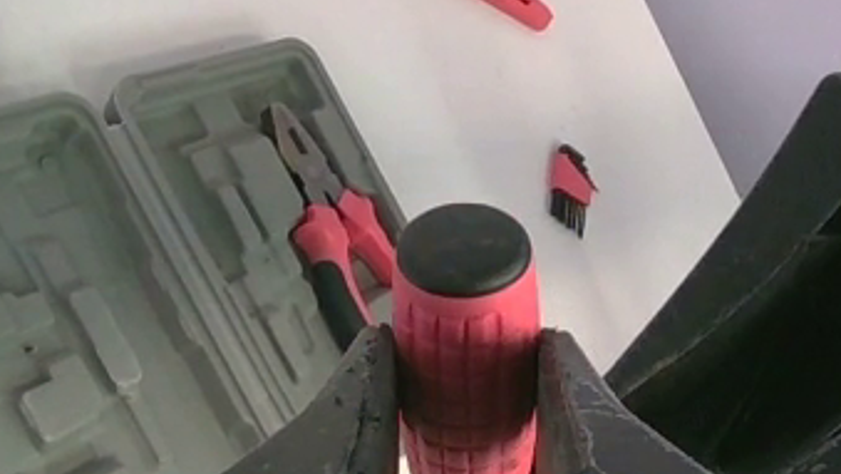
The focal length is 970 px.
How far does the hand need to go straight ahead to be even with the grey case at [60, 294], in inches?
About 5.4 inches along the axis.

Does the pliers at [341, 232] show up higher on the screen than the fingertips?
Yes.

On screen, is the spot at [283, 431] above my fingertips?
No.

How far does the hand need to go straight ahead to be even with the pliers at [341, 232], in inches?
About 8.4 inches along the axis.

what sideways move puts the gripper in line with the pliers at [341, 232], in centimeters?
Probably 6.4 centimeters left.

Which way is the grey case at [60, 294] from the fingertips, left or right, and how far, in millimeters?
From here, 158 millimeters left.

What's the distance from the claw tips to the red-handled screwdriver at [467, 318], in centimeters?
Looks like 2.4 centimeters.

